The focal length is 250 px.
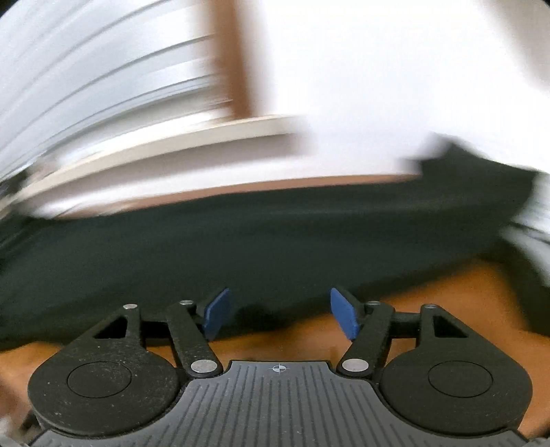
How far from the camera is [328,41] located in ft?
1.093

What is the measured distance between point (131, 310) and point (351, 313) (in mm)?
81

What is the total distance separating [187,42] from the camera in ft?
1.236

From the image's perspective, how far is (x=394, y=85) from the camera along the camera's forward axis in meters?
0.360

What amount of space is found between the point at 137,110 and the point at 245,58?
28.1 cm

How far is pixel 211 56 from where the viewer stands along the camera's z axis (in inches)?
13.16

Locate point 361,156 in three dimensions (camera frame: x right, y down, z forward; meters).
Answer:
(0.151, -0.146, 0.441)

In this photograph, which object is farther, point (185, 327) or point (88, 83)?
point (88, 83)

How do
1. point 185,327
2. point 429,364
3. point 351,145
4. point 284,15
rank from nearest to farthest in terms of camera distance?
1. point 429,364
2. point 185,327
3. point 284,15
4. point 351,145

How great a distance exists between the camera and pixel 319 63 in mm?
356

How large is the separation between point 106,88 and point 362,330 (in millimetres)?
658

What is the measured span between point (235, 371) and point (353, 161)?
45.1 centimetres

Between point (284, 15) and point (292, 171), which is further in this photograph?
point (292, 171)

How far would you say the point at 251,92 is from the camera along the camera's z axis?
37.3 cm

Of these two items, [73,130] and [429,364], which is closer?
[429,364]

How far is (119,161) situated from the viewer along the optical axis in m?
0.401

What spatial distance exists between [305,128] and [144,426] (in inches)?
17.69

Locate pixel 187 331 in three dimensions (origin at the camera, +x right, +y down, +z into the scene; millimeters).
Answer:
(-29, 30, 73)

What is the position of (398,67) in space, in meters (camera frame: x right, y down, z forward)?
(0.207, -0.293, 0.339)

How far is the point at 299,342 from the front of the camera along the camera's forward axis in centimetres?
16.5

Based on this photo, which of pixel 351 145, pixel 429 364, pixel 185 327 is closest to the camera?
pixel 429 364

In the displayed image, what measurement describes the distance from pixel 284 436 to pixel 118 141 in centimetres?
64.2

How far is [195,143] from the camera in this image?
389 millimetres
